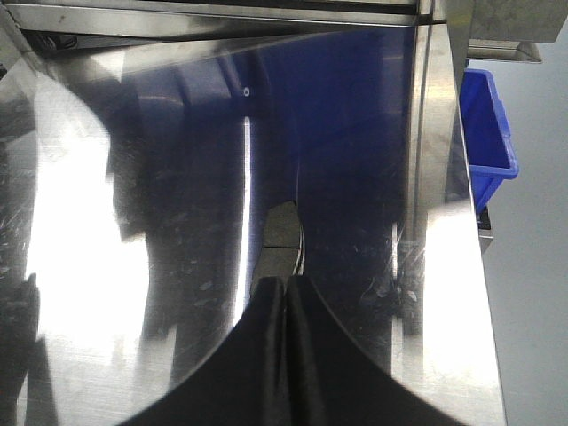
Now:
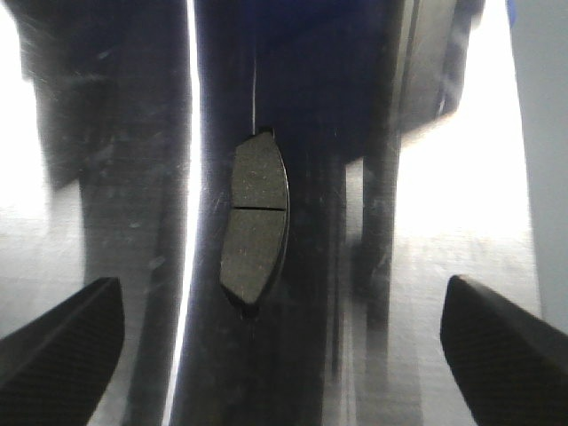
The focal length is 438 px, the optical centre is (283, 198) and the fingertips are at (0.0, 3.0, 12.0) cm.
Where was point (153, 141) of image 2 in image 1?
[213, 210]
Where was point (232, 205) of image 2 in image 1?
[263, 245]
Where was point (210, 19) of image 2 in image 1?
[260, 139]
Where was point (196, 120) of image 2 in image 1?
[247, 197]
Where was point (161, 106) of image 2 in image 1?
[221, 189]
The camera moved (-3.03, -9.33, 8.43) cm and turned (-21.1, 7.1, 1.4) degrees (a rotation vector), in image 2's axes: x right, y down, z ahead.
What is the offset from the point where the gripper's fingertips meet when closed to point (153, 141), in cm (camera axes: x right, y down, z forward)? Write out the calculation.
Same point in image 1: (213, 210)
Lens distortion: small
Without the rotation = (213, 210) rotated by (21.1, -7.1, -1.4) degrees = (147, 43)
Disparity in y = 43 - 141 = -98 px
Pixels from centre = 43 - 198 = -155 px
Depth = (focal length * move down - pixels from centre * move ahead) / disparity = (438 * (-9.33) - (-155) * 8.43) / (-98) = (-4086.54 - (-1306.65)) / (-98) = -2779.89 / (-98) = 28.4 cm
Right of the camera = (x - centre x) * depth / focal length = (153 - 283) * 28.4 / 438 = -8.4 cm
Down from the camera = (y - centre y) * depth / focal length = (141 - 198) * 28.4 / 438 = -3.7 cm
Offset = (right, down, depth) - fingertips = (-8.4, -3.7, 28.4) - (0.0, 3.0, 12.0) = (-8.4, -6.7, 16.4) cm
Is that point where the fingertips would close? no
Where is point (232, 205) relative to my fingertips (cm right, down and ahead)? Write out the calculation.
Same point in image 1: (263, 245)
Lens distortion: small
Without the rotation = (263, 245) rotated by (21.1, -7.1, -1.4) degrees = (205, 81)
Disparity in y = 81 - 205 = -124 px
Pixels from centre = 81 - 198 = -117 px
Depth = (focal length * move down - pixels from centre * move ahead) / disparity = (438 * (-9.33) - (-117) * 8.43) / (-124) = (-4086.54 - (-986.31)) / (-124) = -3100.23 / (-124) = 25.0 cm
Right of the camera = (x - centre x) * depth / focal length = (232 - 283) * 25.0 / 438 = -2.9 cm
Down from the camera = (y - centre y) * depth / focal length = (205 - 198) * 25.0 / 438 = 0.4 cm
Offset = (right, down, depth) - fingertips = (-2.9, 0.4, 25.0) - (0.0, 3.0, 12.0) = (-2.9, -2.6, 13.0) cm
Is that point where the fingertips would close? no
